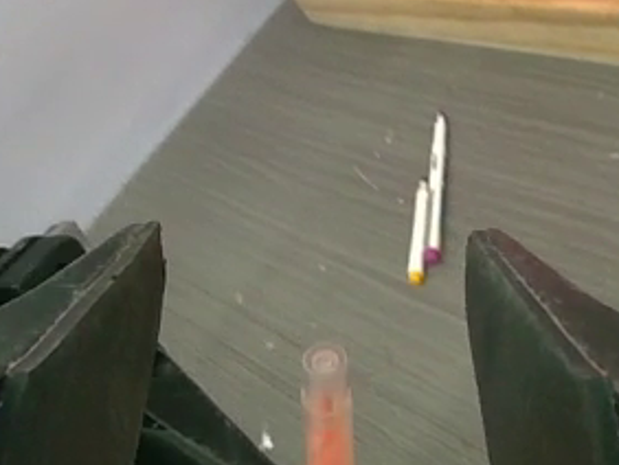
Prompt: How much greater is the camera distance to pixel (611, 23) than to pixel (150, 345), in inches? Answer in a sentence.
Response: Depth difference is 16.2 inches.

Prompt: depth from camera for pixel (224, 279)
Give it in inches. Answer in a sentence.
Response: I'd say 26.0 inches.

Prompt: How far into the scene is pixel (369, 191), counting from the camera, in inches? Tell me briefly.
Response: 25.0 inches.

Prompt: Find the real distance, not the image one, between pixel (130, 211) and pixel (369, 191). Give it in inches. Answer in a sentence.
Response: They're about 9.7 inches apart.

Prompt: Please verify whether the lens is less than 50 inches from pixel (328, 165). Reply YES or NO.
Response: YES

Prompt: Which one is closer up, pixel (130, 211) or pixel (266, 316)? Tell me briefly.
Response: Pixel (266, 316), it seems.

